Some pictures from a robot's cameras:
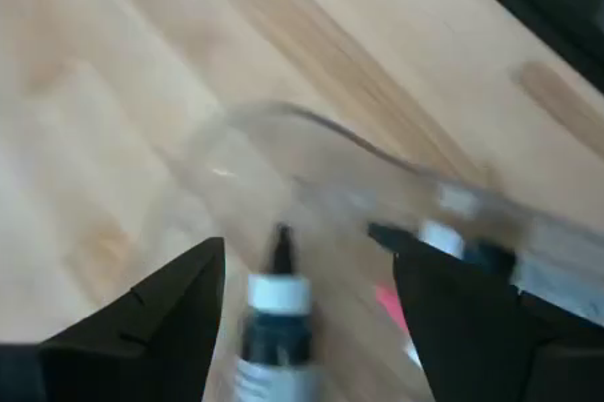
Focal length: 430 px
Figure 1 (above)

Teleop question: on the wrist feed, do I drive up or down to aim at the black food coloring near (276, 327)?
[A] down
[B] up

[A]

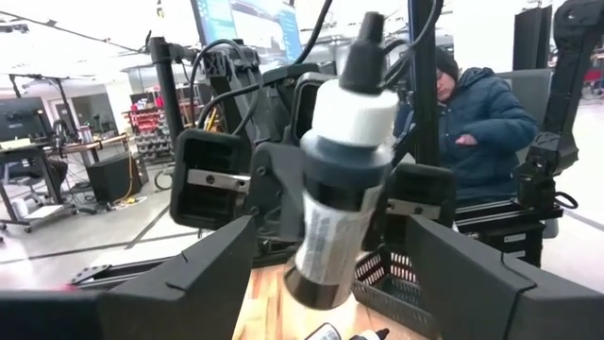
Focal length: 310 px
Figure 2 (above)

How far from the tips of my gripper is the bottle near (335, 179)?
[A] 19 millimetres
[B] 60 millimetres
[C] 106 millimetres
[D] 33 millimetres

[A]

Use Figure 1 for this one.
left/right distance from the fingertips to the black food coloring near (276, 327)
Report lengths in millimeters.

9 millimetres to the left

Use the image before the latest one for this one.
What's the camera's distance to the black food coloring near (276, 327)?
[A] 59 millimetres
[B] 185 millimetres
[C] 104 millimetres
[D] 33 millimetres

[B]

